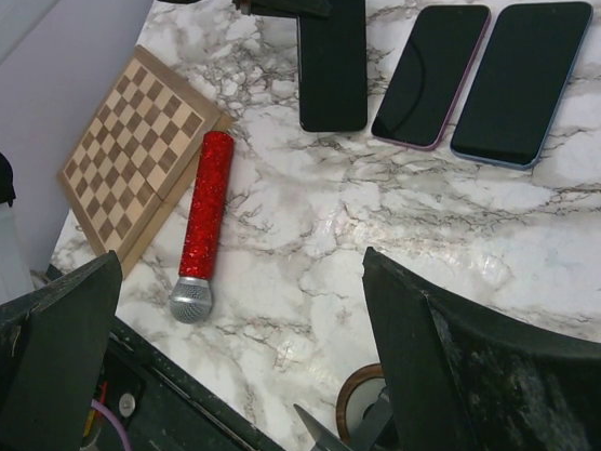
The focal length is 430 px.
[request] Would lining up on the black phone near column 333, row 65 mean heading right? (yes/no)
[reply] Yes.
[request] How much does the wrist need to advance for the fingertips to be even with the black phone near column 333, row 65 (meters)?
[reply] 0.309 m along the approach axis.
